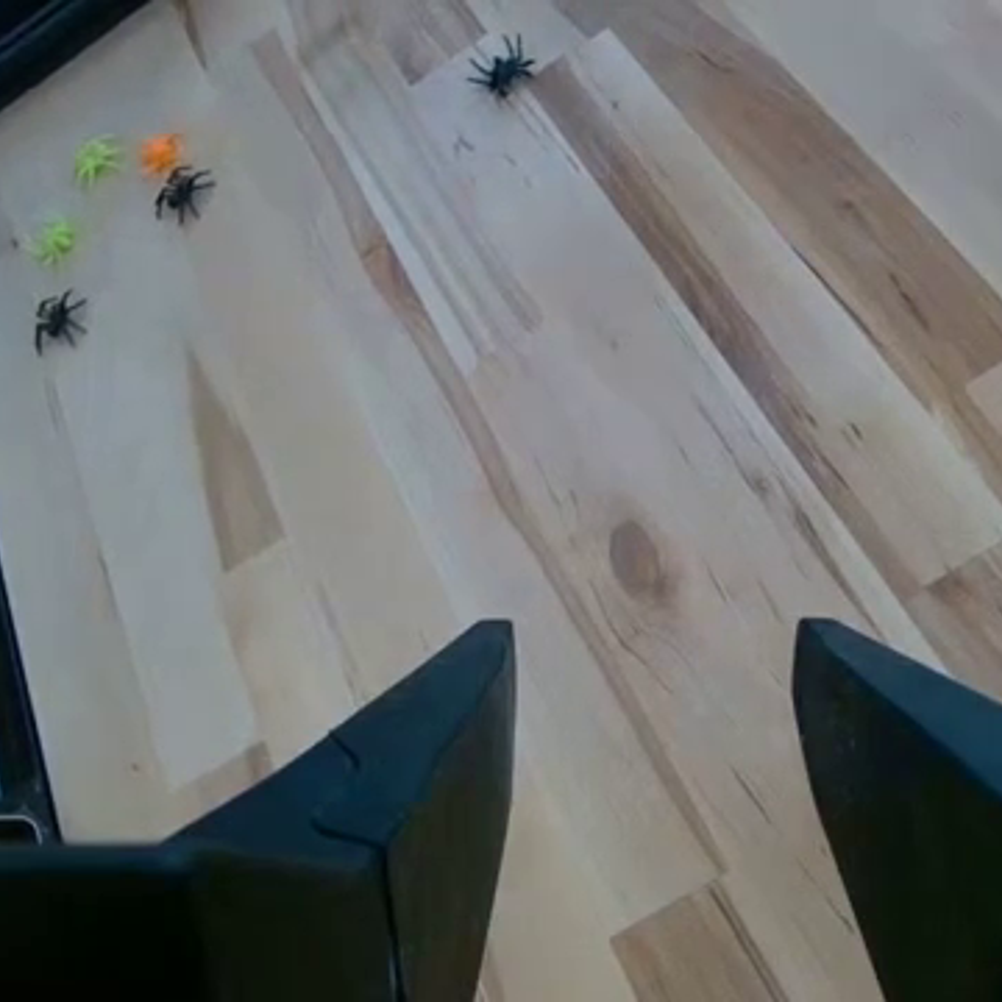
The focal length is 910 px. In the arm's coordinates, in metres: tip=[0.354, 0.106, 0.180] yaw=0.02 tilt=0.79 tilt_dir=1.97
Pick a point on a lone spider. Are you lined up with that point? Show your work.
Lone spider: pixel (505, 68)
Spot straight below the gripper: (830, 766)
Error right in the picture ~ -0.117 m
Error up in the picture ~ 0.308 m
Picture right, in the arm's axes = (cos(yaw), sin(yaw)) = (cos(0.02), sin(0.02)) = (1.000, 0.020)
Picture up, in the arm's axes = (-sin(yaw), cos(yaw)) = (-0.020, 1.000)
Move = error right * picture right + error up * picture up = -0.117 * (1.000, 0.020) + 0.308 * (-0.020, 1.000) = (-0.123, 0.306) m
Target = tip + move = (0.354, 0.106) + (-0.123, 0.306) = (0.231, 0.412) m
Distance to move = sqrt((-0.123)**2 + 0.306**2) = 0.330 m
Lined up (within 0.02 m)? 0.330 >= 0.02, so no
